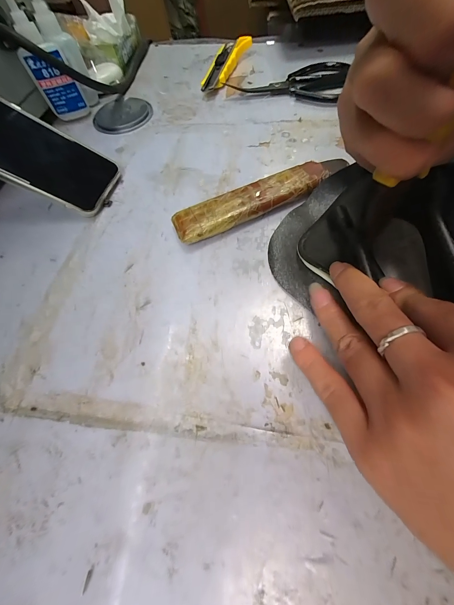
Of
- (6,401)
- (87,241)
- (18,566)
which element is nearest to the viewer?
(18,566)

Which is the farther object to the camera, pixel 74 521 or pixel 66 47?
pixel 66 47

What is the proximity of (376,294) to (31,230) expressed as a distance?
0.32 meters

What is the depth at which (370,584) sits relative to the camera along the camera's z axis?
136 millimetres

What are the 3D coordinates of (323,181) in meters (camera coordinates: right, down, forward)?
(0.094, -0.119, 0.216)

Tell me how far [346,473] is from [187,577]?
0.10 m

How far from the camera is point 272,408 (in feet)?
0.56

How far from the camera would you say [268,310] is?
0.20 m

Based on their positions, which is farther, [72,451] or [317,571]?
[72,451]

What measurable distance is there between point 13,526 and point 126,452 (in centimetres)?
7.0

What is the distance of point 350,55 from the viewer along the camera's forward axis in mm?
323

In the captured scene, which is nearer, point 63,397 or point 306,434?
point 306,434

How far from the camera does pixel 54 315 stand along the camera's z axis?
21.9cm

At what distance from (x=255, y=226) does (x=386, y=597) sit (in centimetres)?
24.4

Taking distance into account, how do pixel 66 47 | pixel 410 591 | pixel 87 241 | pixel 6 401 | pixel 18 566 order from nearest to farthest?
pixel 410 591, pixel 18 566, pixel 6 401, pixel 87 241, pixel 66 47

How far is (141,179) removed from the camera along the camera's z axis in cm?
27.0

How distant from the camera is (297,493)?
153 millimetres

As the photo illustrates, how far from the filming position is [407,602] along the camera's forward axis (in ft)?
0.43

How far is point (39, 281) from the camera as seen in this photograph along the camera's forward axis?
0.769 ft

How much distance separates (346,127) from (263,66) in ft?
1.20

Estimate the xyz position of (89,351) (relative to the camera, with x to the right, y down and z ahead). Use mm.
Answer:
(-103, 34, 201)

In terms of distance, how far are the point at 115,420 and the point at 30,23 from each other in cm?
43.8

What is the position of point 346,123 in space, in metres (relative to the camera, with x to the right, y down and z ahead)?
(0.065, -0.097, 0.115)
